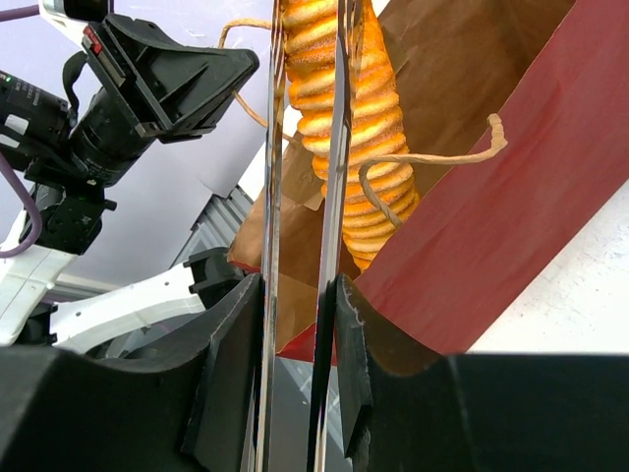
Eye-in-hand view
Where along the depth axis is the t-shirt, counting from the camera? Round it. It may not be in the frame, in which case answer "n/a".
n/a

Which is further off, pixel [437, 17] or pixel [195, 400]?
Looks like pixel [437, 17].

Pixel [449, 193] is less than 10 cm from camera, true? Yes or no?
No.

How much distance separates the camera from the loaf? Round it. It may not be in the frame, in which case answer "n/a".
Somewhere near 19 cm.

